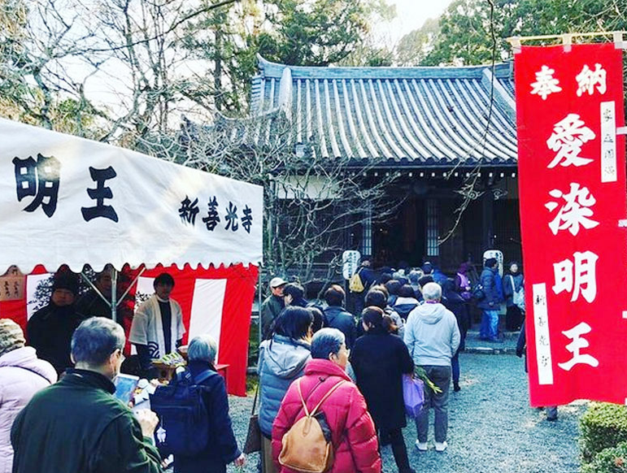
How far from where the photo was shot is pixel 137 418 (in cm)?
229

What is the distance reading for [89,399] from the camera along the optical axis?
7.00ft

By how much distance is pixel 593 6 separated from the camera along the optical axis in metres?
7.13

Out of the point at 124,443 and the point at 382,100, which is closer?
the point at 124,443

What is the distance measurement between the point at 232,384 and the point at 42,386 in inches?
168

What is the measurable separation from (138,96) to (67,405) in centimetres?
803

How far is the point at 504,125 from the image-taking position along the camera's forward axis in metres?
14.0

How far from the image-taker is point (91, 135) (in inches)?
379

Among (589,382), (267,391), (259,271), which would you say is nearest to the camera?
(589,382)

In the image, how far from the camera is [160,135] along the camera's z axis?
9807 millimetres

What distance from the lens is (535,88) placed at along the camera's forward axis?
10.4ft

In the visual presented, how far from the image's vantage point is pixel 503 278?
1110 centimetres

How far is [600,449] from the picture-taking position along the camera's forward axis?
4.26 m

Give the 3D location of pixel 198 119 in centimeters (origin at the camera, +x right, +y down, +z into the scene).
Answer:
(-223, -228, 1078)

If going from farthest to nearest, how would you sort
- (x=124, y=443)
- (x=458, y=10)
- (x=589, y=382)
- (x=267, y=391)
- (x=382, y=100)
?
(x=458, y=10) → (x=382, y=100) → (x=267, y=391) → (x=589, y=382) → (x=124, y=443)

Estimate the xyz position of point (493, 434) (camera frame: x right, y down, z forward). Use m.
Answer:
(1.97, 2.17, 6.09)

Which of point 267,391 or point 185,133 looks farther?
point 185,133

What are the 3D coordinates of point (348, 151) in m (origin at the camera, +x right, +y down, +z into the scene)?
(0.72, -1.75, 11.48)

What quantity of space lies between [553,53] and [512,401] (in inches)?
215

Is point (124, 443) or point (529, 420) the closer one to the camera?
point (124, 443)

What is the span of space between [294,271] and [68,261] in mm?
7833

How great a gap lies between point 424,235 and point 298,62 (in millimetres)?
11330

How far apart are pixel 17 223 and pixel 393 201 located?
1017 cm
